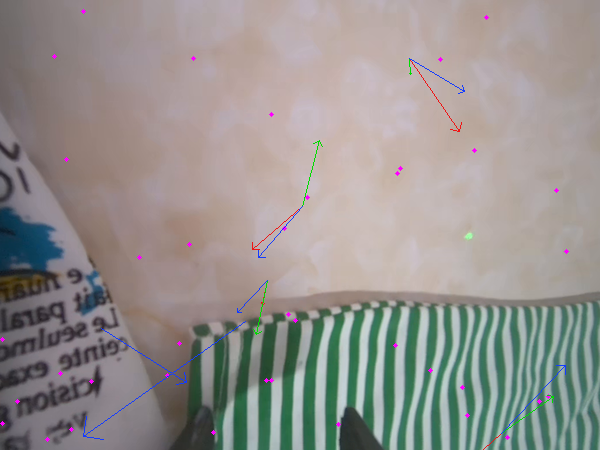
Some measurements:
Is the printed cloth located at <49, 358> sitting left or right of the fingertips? left
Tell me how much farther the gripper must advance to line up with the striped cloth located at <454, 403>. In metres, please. 0.035
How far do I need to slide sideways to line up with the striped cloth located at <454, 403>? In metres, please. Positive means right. 0.088
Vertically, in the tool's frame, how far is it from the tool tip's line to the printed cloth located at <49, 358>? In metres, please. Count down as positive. -0.033
